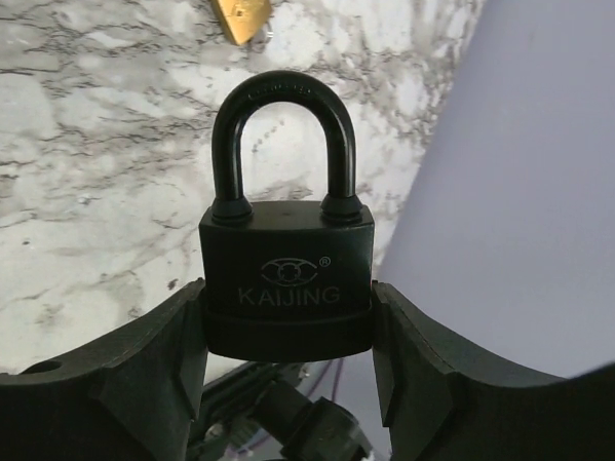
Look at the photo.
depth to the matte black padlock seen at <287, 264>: 119 mm.
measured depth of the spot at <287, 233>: 115 mm.
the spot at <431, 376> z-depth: 69 mm.
